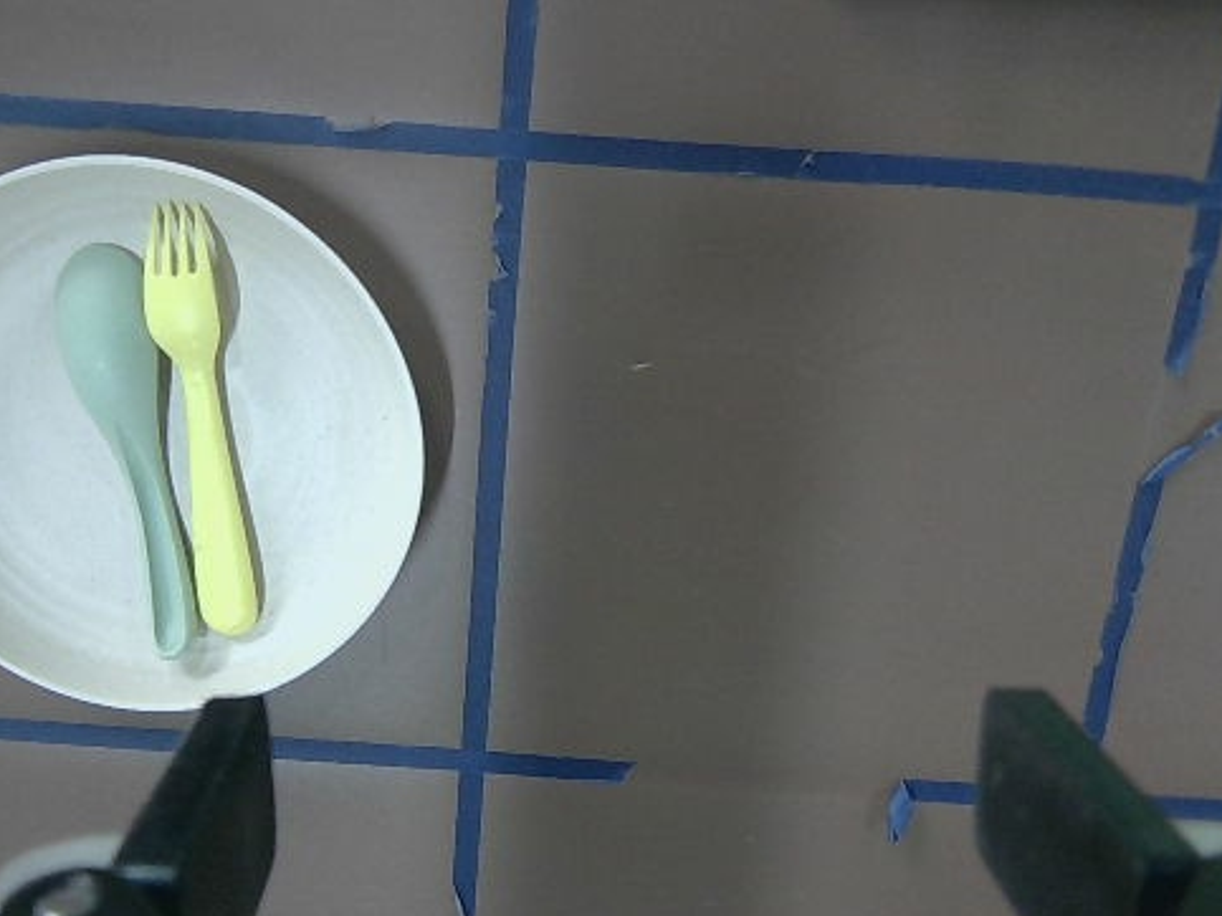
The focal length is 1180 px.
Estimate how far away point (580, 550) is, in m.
0.440
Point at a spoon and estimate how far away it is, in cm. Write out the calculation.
Location: (102, 337)
Edges: (89, 247), (166, 655)
Size in pixels = √((166 - 89)² + (655 - 247)²) = 415 px
Real size ≈ 14.7 cm
Distance = focal length · real size / size in pixels = 1180 · 14.7 / 415 = 41.8 cm
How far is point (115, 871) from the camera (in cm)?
10.7
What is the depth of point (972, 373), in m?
0.418
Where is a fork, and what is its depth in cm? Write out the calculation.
Location: (180, 294)
Edges: (169, 203), (226, 634)
Size in pixels = √((226 - 169)² + (634 - 203)²) = 435 px
Real size ≈ 15.4 cm
Distance = focal length · real size / size in pixels = 1180 · 15.4 / 435 = 41.8 cm
